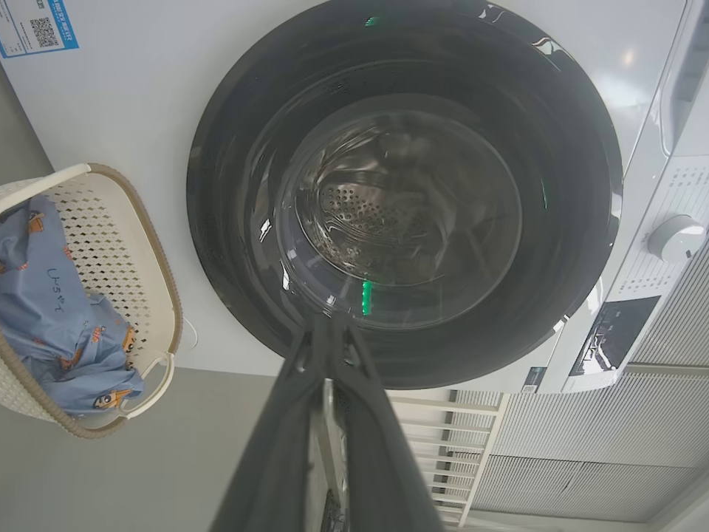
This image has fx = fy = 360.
The depth of pixel (77, 382) is 15.3 inches.
The distance of pixel (236, 315) from pixel (77, 382) is about 7.3 inches.
Pixel (549, 437) and pixel (413, 281) sit about 74.5 inches from each other.
Pixel (549, 437) appears at a camera distance of 75.8 inches.
Relative to the camera, pixel (318, 71) sits at a depth of 12.4 inches.
Pixel (496, 284) appears at a camera distance of 17.9 inches.
